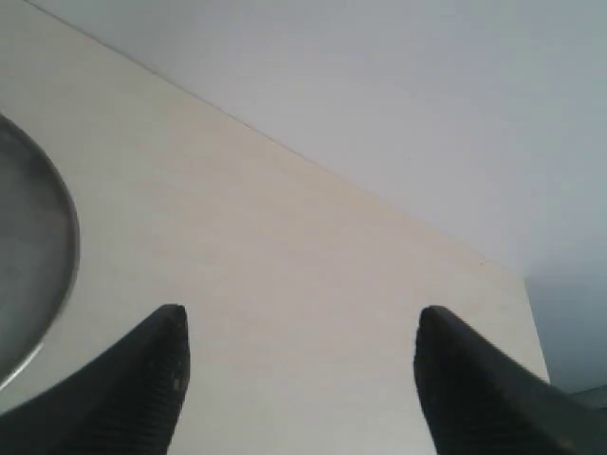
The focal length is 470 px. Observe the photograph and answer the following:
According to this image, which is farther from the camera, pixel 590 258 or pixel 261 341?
pixel 590 258

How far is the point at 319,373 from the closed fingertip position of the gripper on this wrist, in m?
0.327

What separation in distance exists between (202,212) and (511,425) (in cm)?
39.0

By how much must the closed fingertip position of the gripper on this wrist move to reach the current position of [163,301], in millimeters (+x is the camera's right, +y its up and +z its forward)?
(-111, -40, 252)

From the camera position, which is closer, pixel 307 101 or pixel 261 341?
pixel 261 341

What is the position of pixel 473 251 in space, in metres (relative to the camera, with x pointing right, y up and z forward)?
(0.256, -0.064, 0.701)

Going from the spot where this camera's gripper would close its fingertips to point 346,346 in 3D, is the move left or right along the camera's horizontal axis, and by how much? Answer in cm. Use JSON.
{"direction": "right", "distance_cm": 4.2}

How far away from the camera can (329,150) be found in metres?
0.567

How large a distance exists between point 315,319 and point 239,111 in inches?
9.87

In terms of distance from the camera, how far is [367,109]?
0.507 m

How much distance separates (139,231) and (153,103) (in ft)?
0.503

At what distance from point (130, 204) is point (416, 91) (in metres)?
0.298

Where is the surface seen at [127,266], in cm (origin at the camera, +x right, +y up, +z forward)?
(-13.7, -4.5, 36.9)

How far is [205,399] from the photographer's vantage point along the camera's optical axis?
353 millimetres

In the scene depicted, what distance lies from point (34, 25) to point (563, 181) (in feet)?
1.922

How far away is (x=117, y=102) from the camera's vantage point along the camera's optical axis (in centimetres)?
45.0

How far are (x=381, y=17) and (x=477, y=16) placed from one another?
80mm

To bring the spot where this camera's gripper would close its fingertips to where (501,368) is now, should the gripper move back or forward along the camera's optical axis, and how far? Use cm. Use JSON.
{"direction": "back", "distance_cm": 3.3}

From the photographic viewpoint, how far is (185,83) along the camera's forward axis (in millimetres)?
515

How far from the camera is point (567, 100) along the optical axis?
46.1 cm

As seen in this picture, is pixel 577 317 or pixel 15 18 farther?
pixel 577 317

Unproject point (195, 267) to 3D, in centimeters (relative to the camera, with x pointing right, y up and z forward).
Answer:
(-9.2, -5.1, 40.6)

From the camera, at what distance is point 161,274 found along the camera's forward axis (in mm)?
383

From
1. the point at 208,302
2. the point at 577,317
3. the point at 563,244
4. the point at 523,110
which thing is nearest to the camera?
the point at 208,302

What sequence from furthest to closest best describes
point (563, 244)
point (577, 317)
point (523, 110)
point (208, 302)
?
point (577, 317) → point (563, 244) → point (523, 110) → point (208, 302)

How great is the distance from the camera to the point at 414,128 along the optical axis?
520 mm

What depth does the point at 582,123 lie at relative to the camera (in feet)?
1.583
